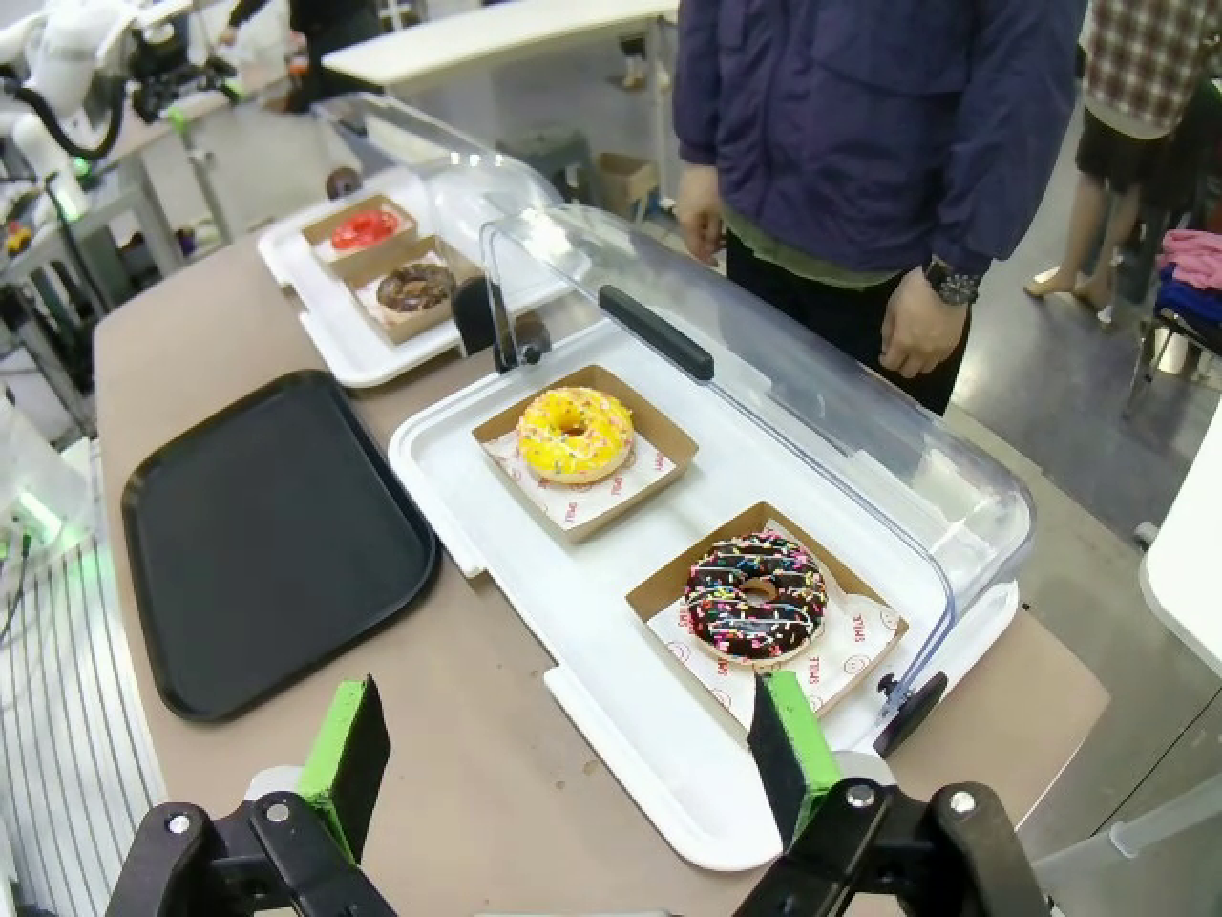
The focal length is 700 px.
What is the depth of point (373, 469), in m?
0.623
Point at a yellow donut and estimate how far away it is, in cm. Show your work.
Position in the image: (575, 430)
Opposite edges: (518, 435), (632, 435)
Apparent span = 632 − 518 = 114 px
Actual span ≈ 9.4 cm
Distance from the camera = focal length × actual span ÷ apparent span = 700 × 9.4 ÷ 114 = 57.7 cm
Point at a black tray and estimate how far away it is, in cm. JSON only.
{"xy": [277, 543], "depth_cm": 58.6}
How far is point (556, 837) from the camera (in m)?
0.395
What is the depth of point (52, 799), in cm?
47.5
